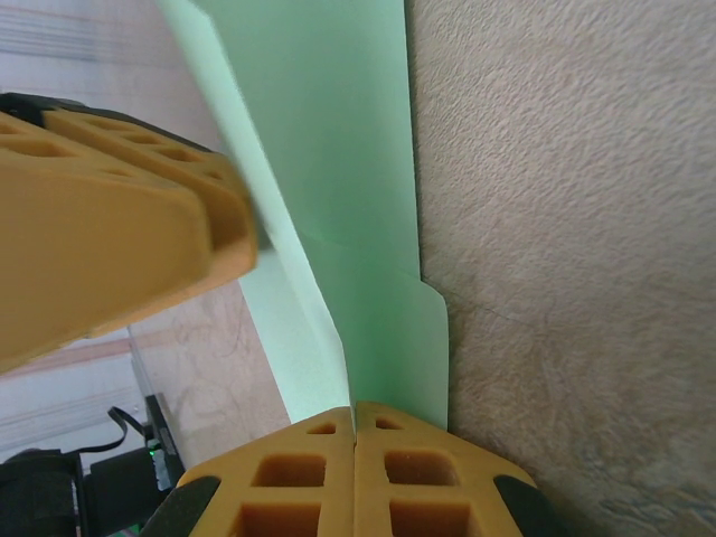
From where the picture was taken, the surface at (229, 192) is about 0.088 metres away.
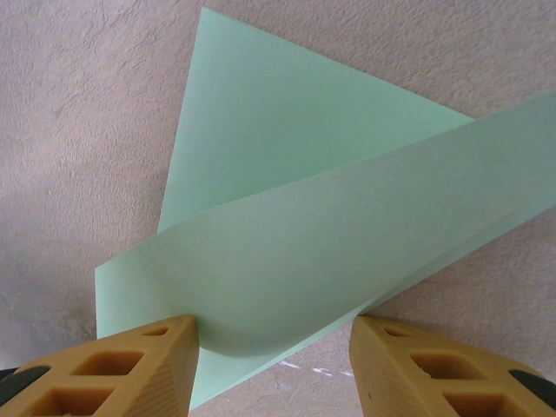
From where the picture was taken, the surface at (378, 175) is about 0.070 metres away.
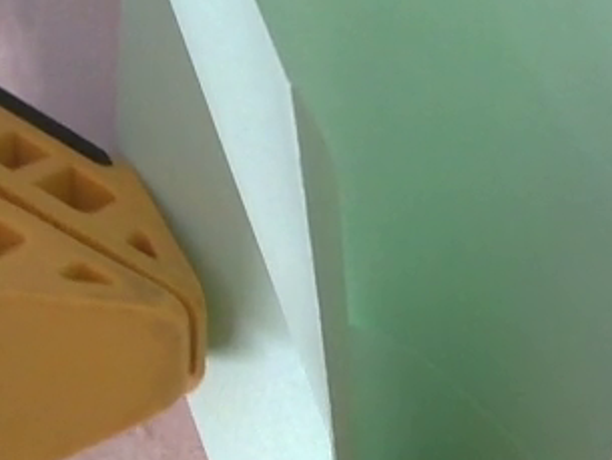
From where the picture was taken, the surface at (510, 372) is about 0.082 metres away.
